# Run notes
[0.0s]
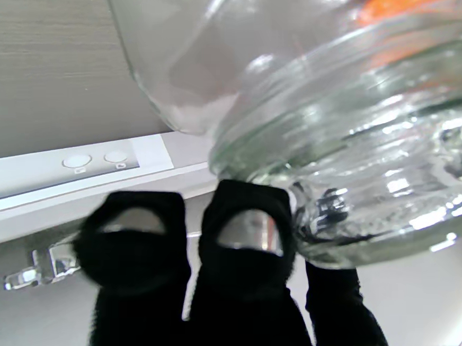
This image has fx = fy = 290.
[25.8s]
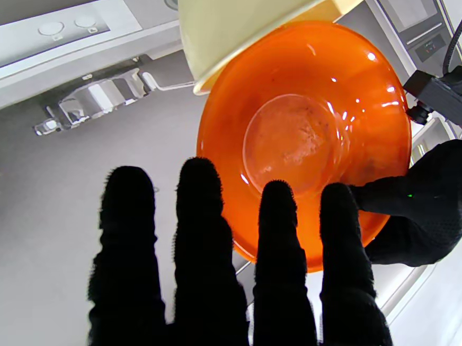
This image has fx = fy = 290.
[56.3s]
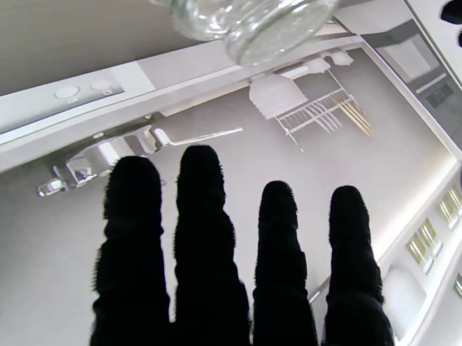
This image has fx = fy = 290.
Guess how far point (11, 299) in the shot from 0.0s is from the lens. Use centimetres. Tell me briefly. 29.6 cm from the camera.
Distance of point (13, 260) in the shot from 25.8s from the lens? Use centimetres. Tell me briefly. Depth: 36.6 cm.
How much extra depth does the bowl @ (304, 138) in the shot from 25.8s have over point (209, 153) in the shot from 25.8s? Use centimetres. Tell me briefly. Close to 4.2 cm.
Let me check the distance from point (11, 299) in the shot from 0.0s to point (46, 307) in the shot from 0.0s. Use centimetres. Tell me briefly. Just about 3.2 cm.
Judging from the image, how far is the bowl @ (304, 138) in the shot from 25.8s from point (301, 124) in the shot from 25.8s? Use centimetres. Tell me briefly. Looks like 1.2 cm.
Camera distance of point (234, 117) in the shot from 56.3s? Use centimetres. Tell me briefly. Looks like 47.0 cm.
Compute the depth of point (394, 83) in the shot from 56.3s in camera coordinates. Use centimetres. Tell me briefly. Somewhere near 67.0 cm.
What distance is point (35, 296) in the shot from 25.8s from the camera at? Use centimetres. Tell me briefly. 36.7 cm, roughly.
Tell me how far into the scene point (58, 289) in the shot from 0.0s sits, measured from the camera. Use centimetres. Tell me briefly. The depth is 30.9 cm.
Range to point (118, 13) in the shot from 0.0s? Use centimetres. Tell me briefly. Depth: 19.9 cm.
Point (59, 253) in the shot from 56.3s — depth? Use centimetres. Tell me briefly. 34.6 cm or so.
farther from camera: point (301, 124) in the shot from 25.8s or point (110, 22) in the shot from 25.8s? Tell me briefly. Point (110, 22) in the shot from 25.8s is further away.
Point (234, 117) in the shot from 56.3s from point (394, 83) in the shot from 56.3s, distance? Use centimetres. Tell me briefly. I get 46.1 cm.
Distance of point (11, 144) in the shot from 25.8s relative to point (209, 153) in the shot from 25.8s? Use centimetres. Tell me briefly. Roughly 30.8 cm.
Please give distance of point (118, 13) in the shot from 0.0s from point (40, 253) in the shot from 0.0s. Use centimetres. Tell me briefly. Best guess: 25.4 cm.
